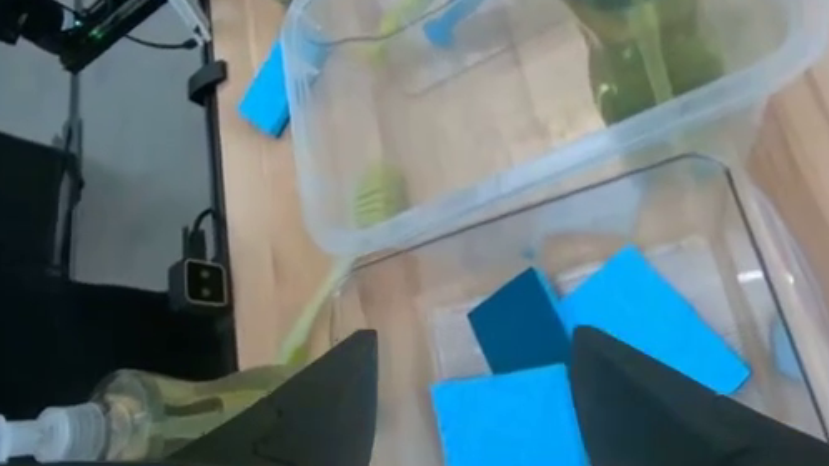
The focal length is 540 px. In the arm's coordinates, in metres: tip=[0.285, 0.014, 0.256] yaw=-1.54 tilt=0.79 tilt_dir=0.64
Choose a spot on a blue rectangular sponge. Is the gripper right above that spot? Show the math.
Blue rectangular sponge: at (625, 302)
Where the gripper would land: (661, 387)
Error right in the image ≈ -0.013 m
Error up in the image ≈ 0.051 m
Image right, in the arm's axes = (cos(yaw), sin(yaw)) = (cos(-1.54), sin(-1.54)) = (0.031, -1.000)
Image up, in the arm's axes = (-sin(yaw), cos(yaw)) = (1.000, 0.031)
Move = error right × image right + error up × image up = -0.013 × (0.031, -1.000) + 0.051 × (1.000, 0.031) = (0.051, 0.015) m
Target = tip + move = (0.285, 0.014) + (0.051, 0.015) = (0.336, 0.029) m
Length of the move = √(0.051² + 0.015²) = 0.053 m
Lined up (within 0.02 m)? 0.053 ≥ 0.02, so no
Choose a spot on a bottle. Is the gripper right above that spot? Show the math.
Bottle: at (152, 411)
Where the gripper would land: (661, 387)
Error right in the image ≈ -0.214 m
Error up in the image ≈ -0.015 m
Image right, in the arm's axes = (cos(yaw), sin(yaw)) = (cos(-1.54), sin(-1.54)) = (0.031, -1.000)
Image up, in the arm's axes = (-sin(yaw), cos(yaw)) = (1.000, 0.031)
Move = error right × image right + error up × image up = -0.214 × (0.031, -1.000) + (-0.015) × (1.000, 0.031) = (-0.022, 0.214) m
Target = tip + move = (0.285, 0.014) + (-0.022, 0.214) = (0.263, 0.228) m
Length of the move = √((-0.022)² + 0.214²) = 0.215 m
Lined up (within 0.02 m)? 0.215 ≥ 0.02, so no
